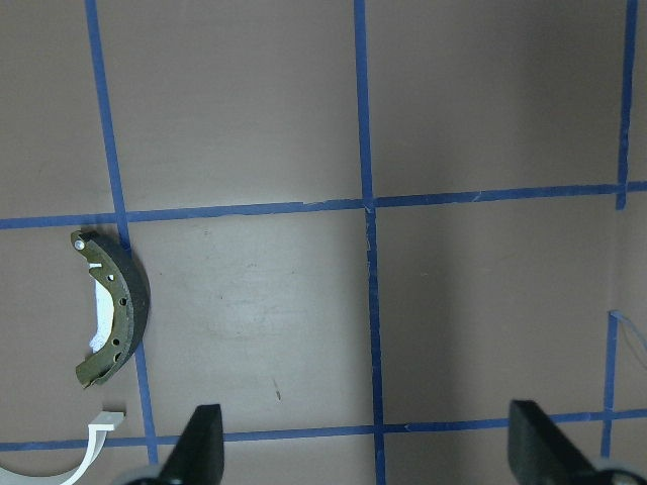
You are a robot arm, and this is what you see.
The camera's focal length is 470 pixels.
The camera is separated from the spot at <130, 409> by 49.2 centimeters.
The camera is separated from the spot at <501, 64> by 42.9 centimeters.
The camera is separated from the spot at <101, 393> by 48.9 centimeters.
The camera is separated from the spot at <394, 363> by 48.2 centimeters.
